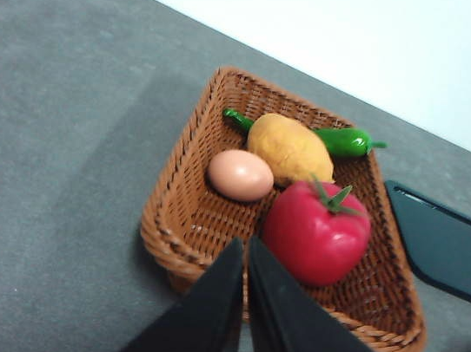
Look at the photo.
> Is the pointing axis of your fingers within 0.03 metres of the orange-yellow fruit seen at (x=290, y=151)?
Nope.
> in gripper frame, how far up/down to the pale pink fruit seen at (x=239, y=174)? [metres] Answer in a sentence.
The up/down move of the end effector in its own frame that lines it up with the pale pink fruit seen at (x=239, y=174) is 0.061 metres down.
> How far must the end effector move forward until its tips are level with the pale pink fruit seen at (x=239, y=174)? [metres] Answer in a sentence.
To be level with the pale pink fruit seen at (x=239, y=174), the gripper must still advance 0.198 metres.
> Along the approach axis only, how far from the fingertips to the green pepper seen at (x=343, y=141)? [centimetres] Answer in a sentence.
In the gripper's forward direction, the gap from the tips to the green pepper seen at (x=343, y=141) measures 29.4 centimetres.
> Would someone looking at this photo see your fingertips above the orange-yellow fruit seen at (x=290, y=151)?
Nope.
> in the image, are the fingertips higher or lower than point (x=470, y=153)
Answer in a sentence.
The fingertips are lower in the image.
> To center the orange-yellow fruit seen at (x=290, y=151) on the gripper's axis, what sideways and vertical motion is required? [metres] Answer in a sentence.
The alignment correction needed for the orange-yellow fruit seen at (x=290, y=151) in the gripper's frame is 0.041 metres to the right and 0.054 metres down.
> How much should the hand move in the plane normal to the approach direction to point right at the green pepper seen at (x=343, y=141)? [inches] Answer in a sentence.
To center the green pepper seen at (x=343, y=141) on the tool axis, the gripper moves 4.1 inches to the right and 2.5 inches down.
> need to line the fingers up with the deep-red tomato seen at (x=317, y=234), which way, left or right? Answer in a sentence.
Relative to my fingers, the deep-red tomato seen at (x=317, y=234) is on my right.
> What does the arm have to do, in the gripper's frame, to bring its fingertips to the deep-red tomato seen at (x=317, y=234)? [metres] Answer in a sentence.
The TCP reaches the deep-red tomato seen at (x=317, y=234) after a tool-frame translation of 0.048 metres to the right, 0.075 metres down and 0.128 metres forward.
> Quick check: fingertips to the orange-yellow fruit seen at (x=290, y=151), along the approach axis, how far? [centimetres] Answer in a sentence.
Ignoring sideways offset, the orange-yellow fruit seen at (x=290, y=151) is ahead of the fingertips along the approach axis by 23.7 centimetres.
